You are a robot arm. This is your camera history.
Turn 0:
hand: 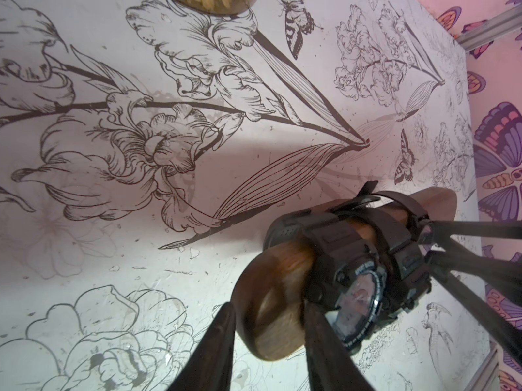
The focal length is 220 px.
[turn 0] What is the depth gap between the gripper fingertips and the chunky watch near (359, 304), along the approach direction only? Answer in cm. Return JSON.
{"answer_cm": 1.4}
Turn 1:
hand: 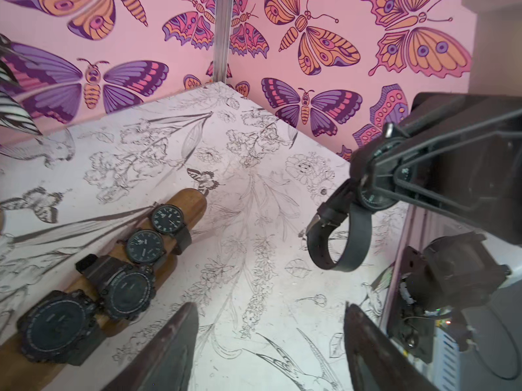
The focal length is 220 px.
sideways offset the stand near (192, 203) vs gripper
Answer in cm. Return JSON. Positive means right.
{"right_cm": -11.9}
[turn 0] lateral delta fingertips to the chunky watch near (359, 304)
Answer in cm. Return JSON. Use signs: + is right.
{"right_cm": 4.5}
